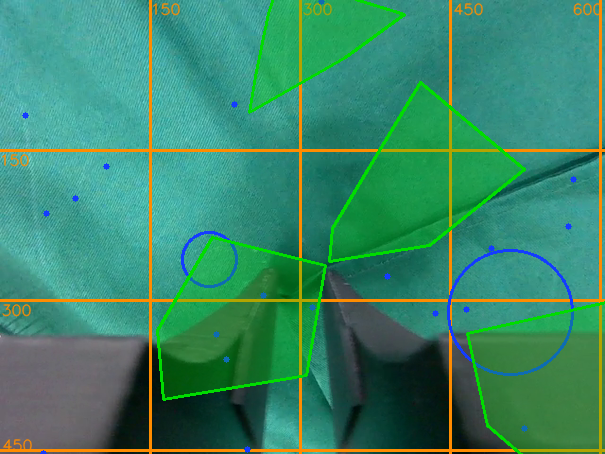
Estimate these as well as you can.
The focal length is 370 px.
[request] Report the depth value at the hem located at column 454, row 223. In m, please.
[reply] Around 0.146 m.
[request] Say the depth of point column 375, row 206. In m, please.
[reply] Around 0.142 m.
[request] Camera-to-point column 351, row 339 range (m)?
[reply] Around 0.079 m.
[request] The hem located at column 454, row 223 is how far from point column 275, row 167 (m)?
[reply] Around 0.073 m.
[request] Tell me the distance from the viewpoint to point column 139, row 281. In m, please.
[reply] Around 0.147 m.
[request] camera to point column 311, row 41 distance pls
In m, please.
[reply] Around 0.123 m.
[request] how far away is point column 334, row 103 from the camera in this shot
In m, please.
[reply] Around 0.130 m.
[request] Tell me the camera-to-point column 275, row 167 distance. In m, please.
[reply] Around 0.136 m.
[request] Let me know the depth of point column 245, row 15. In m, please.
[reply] Around 0.120 m.
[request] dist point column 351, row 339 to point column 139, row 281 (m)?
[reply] Around 0.102 m.
